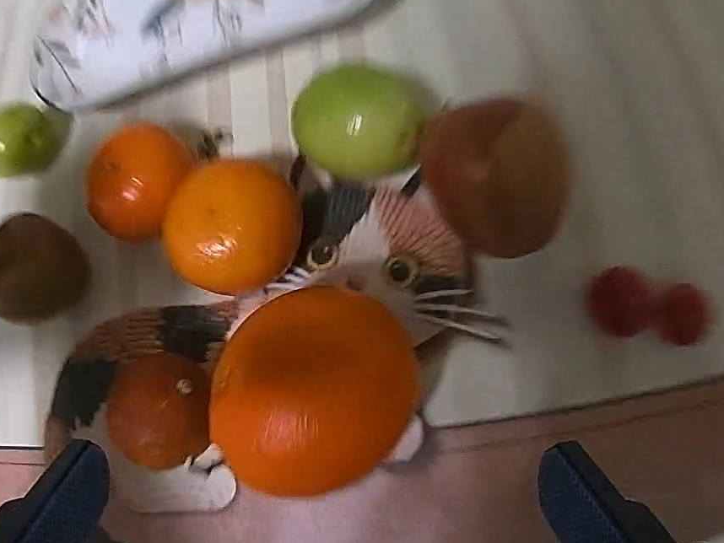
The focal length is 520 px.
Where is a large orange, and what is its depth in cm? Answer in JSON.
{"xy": [318, 376], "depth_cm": 17.2}
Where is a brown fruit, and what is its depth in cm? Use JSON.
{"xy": [492, 158], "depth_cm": 16.8}
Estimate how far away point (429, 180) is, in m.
0.194
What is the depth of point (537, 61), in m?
0.229
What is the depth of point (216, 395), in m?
0.189
